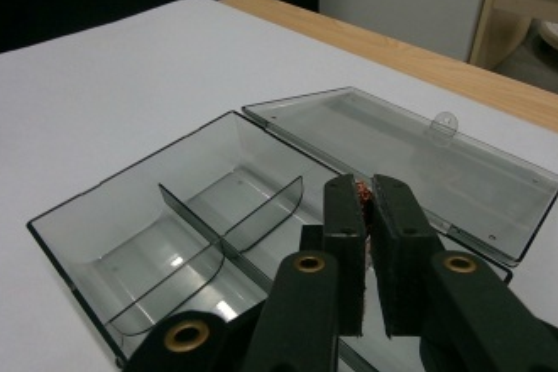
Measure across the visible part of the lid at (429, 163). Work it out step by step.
Physical size ≈ 18.6 cm
Endpoints: (307, 94), (538, 225)
Apparent size = sqrt((538 - 307)^2 + (225 - 94)^2) = 266 px
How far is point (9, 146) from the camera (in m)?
0.279
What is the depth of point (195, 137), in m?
0.216
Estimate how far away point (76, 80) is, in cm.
34.7
